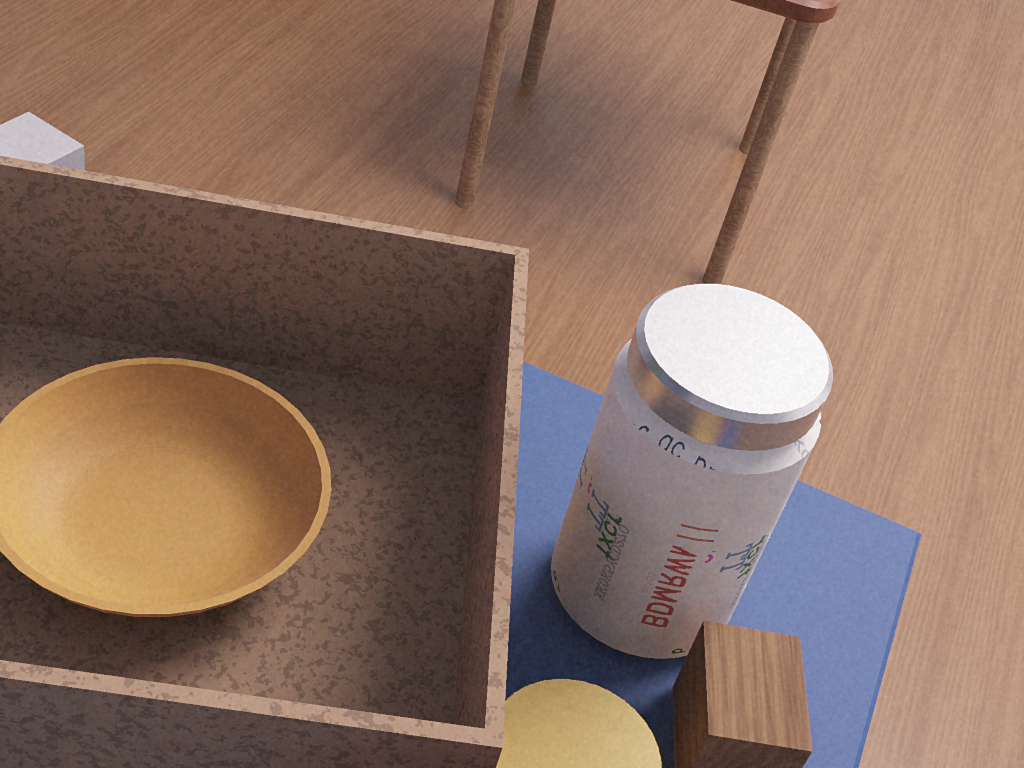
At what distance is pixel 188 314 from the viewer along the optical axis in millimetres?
510

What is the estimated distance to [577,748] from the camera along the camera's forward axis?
1.286 feet

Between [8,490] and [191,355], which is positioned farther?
[191,355]

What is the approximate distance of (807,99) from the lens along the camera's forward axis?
2474 millimetres

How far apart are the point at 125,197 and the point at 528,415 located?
0.169 metres

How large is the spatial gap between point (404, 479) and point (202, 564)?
8.1 cm

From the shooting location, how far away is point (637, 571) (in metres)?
0.432

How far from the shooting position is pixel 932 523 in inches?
69.32

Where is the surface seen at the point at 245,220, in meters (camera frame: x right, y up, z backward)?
(-0.091, 0.056, -0.480)

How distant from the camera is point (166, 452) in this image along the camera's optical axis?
1.578ft

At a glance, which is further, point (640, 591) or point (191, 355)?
point (191, 355)

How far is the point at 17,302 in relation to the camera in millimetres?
510

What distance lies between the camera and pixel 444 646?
1.475ft

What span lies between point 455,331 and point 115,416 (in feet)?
0.403

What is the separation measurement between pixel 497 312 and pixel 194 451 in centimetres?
11.7

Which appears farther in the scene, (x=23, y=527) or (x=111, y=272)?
(x=111, y=272)

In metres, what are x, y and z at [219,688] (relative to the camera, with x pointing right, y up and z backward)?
(-0.088, -0.092, -0.423)
